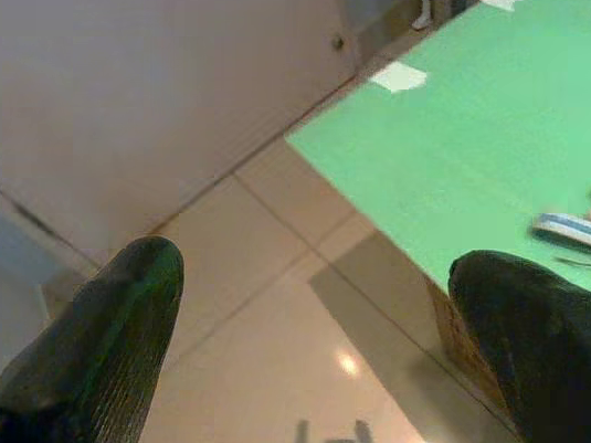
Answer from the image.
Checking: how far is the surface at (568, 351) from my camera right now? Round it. approx. 6 cm
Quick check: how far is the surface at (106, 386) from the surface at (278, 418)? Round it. approx. 79 cm
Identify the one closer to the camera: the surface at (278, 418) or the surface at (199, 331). the surface at (278, 418)
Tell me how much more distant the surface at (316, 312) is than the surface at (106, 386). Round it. approx. 79 cm
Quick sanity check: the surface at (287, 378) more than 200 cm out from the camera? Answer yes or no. no
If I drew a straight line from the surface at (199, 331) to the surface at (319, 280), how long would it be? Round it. approx. 27 cm
